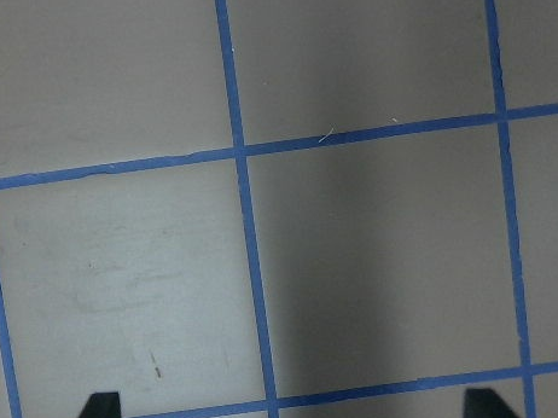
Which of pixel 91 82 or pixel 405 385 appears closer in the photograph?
pixel 91 82

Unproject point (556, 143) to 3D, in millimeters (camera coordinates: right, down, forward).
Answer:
(254, -61, 527)

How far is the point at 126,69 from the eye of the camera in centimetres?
50.2

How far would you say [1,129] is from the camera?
0.500m

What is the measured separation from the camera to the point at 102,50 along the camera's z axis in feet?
1.638

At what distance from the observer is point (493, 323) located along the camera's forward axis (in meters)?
0.537

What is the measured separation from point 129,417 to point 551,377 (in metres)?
0.401

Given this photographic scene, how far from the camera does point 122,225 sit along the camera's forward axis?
0.512m

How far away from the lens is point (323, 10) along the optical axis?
507 mm

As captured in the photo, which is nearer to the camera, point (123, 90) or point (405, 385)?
point (123, 90)

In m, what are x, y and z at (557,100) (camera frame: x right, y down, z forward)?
(0.254, -0.099, 0.524)

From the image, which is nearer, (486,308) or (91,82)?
(91,82)

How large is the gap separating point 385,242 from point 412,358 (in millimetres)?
113

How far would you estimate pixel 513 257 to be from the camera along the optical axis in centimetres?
53.3

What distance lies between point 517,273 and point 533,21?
0.232 meters

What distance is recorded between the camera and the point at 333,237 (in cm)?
52.3

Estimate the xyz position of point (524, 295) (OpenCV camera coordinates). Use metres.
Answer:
(0.229, 0.081, 0.537)

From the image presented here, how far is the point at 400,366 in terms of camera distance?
0.536m

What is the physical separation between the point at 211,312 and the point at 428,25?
0.330 m

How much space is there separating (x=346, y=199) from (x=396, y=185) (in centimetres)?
4.9

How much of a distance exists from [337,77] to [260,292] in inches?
8.31
